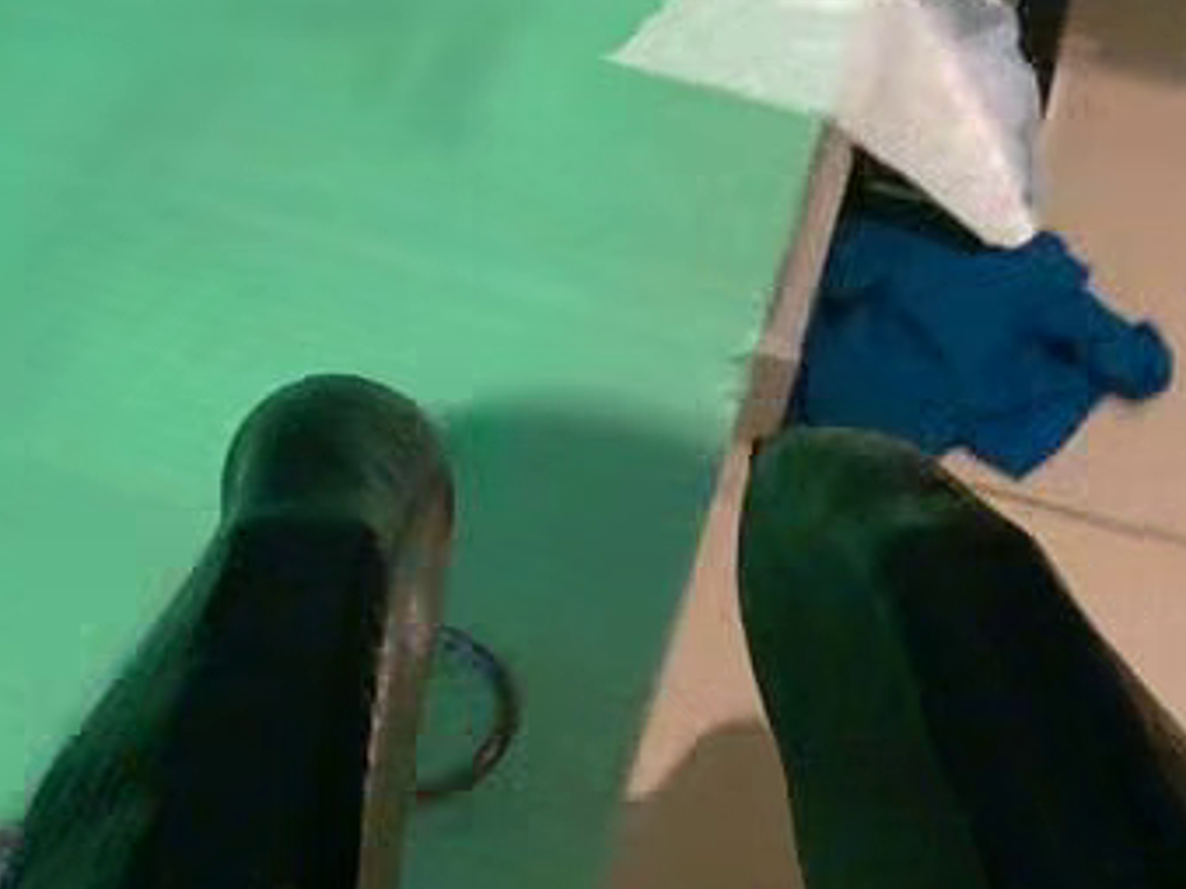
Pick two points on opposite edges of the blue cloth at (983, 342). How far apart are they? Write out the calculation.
Physical size ≈ 22.4 cm
Endpoints: (821, 300), (1159, 388)
Size in pixels = √((1159 − 821)² + (388 − 300)²) = 349 px
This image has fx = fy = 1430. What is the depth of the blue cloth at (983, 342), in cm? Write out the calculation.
Distance from the camera = focal length × physical size ÷ size in pixels = 1430 × 22.4 ÷ 349 = 91.8 cm
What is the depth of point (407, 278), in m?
0.212
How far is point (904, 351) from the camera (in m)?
0.845
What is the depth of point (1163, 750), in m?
0.065
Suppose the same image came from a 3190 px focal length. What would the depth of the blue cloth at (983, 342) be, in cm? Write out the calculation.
Distance from the camera = focal length × physical size ÷ size in pixels = 3190 × 22.4 ÷ 349 = 204.7 cm
